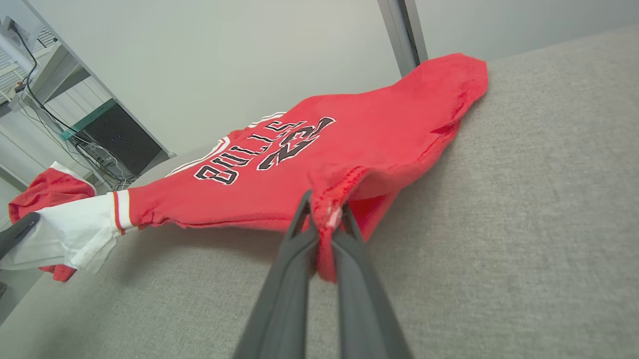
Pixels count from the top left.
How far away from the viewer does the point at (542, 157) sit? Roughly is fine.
approx. 16 centimeters
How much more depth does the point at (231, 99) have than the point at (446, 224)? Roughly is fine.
approx. 69 centimeters
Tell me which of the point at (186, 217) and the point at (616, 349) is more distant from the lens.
the point at (186, 217)
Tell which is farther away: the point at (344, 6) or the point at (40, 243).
the point at (344, 6)
